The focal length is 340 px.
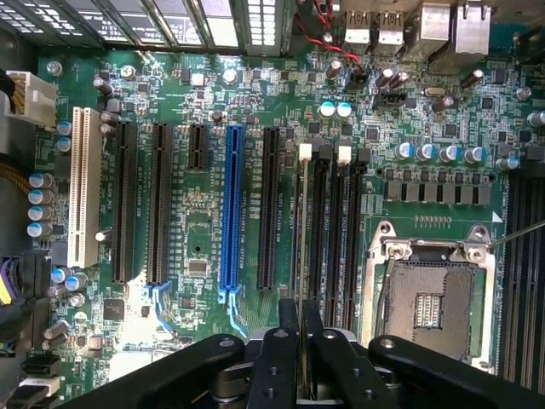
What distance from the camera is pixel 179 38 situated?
0.585 ft

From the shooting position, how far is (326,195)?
0.191 m

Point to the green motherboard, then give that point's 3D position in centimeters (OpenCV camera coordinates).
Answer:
(204, 282), at (-3.9, 4.3, 19.3)

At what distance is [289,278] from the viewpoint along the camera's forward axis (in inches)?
7.62

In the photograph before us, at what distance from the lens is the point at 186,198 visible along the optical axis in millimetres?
193

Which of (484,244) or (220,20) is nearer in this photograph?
(220,20)

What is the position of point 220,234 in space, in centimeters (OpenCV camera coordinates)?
(-3.0, 1.5, 19.3)

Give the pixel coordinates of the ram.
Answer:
[304,247]

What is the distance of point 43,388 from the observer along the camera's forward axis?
184 mm

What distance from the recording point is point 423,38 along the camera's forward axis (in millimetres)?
166

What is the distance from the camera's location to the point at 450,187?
188 millimetres

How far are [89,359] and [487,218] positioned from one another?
0.806 feet

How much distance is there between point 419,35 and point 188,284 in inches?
7.12

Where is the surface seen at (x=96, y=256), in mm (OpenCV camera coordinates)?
(-100, 27, 189)

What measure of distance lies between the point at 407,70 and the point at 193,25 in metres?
0.120

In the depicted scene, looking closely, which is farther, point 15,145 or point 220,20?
point 15,145

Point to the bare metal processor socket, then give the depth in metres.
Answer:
(430,294), 0.192 metres

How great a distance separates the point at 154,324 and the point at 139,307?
1.3 centimetres

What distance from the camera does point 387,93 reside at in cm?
18.3
